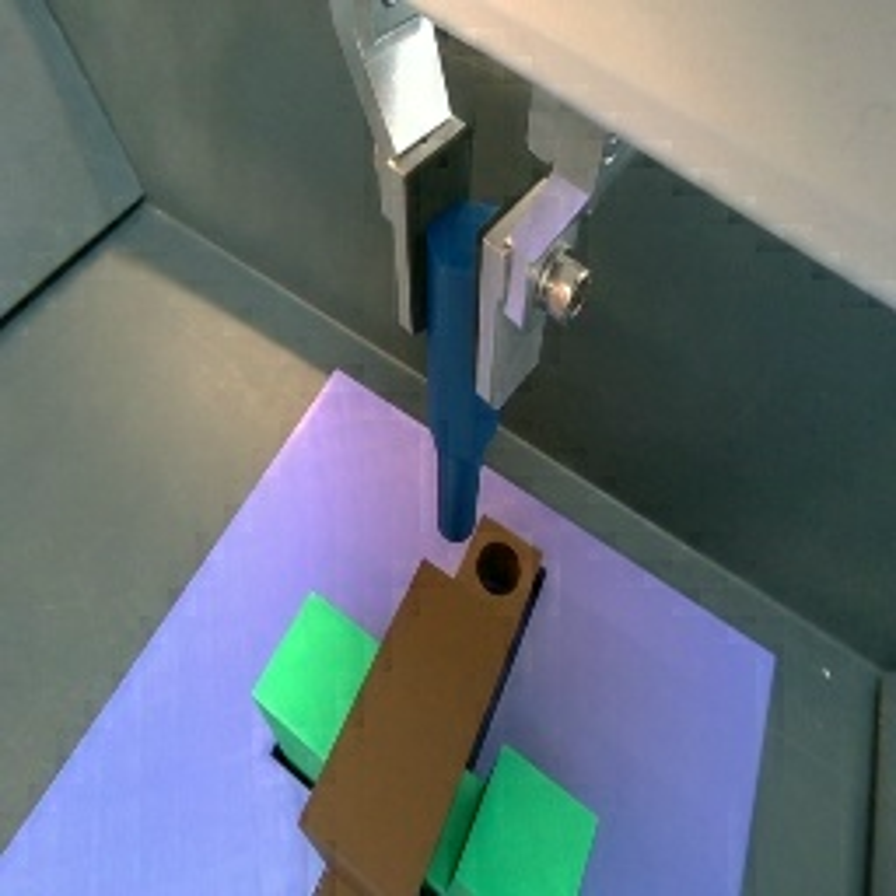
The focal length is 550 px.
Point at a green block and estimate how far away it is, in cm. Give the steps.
Position in the image: (526, 838)
Edge pixels: (478, 820), (587, 860)
Size in the image = sqrt((587 - 478)^2 + (860 - 820)^2) = 116 px
Physical size ≈ 3.0 cm
Distance = focal length * physical size / size in the image = 550 * 3.0 / 116 = 14.2 cm
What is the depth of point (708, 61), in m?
0.062
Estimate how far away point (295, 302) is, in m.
0.386
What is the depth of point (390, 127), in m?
0.123
